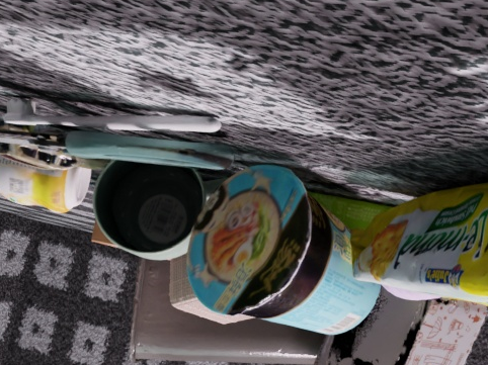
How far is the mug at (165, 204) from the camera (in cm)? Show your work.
Opposite edges: (96, 184), (220, 184)
Actual size ~ 9.8 cm
Size in pixels = 220 - 96 = 124 px
Focal length ~ 930 px
Distance from the camera = focal length * actual size / size in pixels = 930 * 9.8 / 124 = 73.5 cm
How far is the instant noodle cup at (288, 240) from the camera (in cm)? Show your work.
Opposite edges: (187, 285), (379, 285)
Actual size ~ 14.1 cm
Size in pixels = 379 - 187 = 192 px
Distance from the camera = focal length * actual size / size in pixels = 930 * 14.1 / 192 = 68.3 cm
